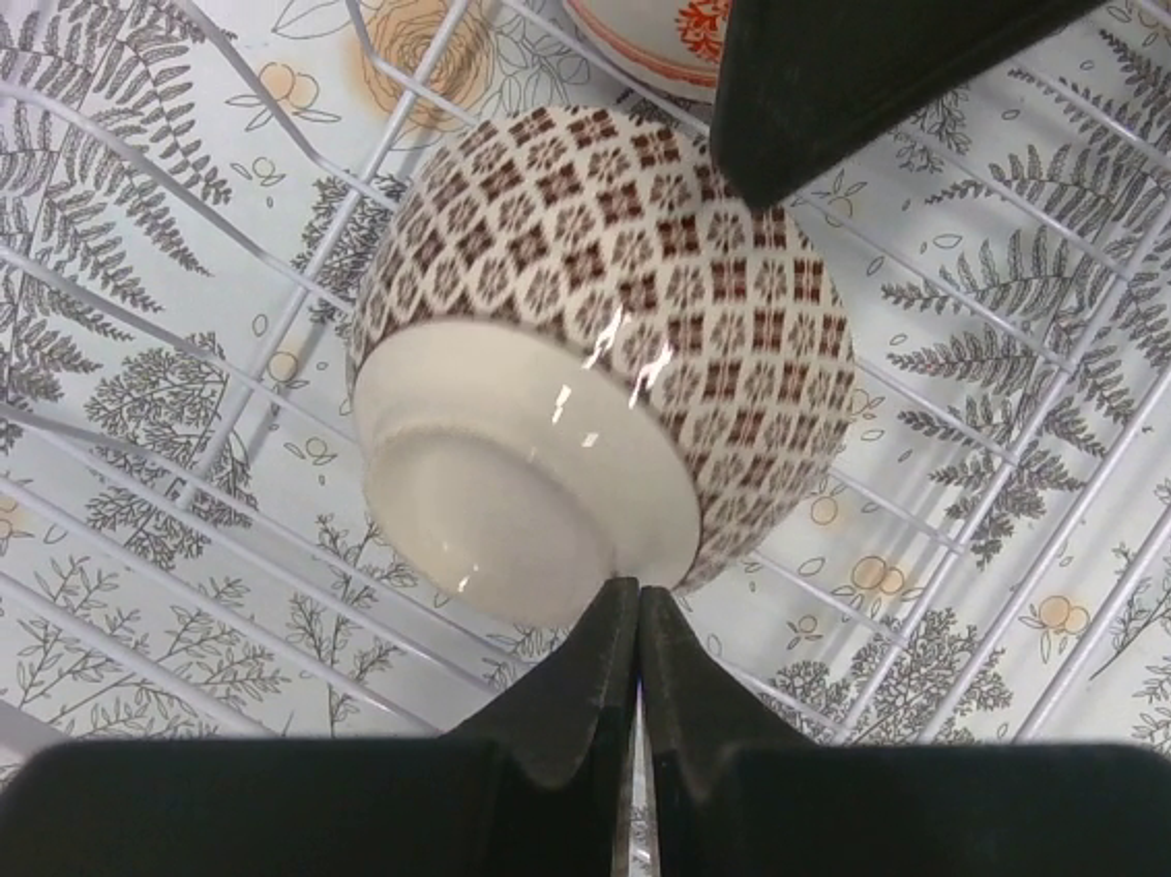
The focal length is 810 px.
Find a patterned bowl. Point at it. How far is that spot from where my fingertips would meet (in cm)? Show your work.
Where the fingertips would meet: pixel (638, 602), depth ~ 14.9 cm
Patterned bowl: pixel (605, 371), depth ~ 13.3 cm
Forward = object depth - fingertip depth = 13.3 - 14.9 = -1.6 cm
Right of the fingertips ~ -0.5 cm
Down from the fingertips ~ -4.0 cm
Total distance = sqrt(forward**2 + right**2 + down**2) = sqrt((-1.6)**2 + (-0.5)**2 + (-4.0)**2) = 4.3 cm
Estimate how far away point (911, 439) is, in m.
0.24
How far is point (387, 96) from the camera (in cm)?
23.2
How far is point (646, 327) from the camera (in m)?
0.14
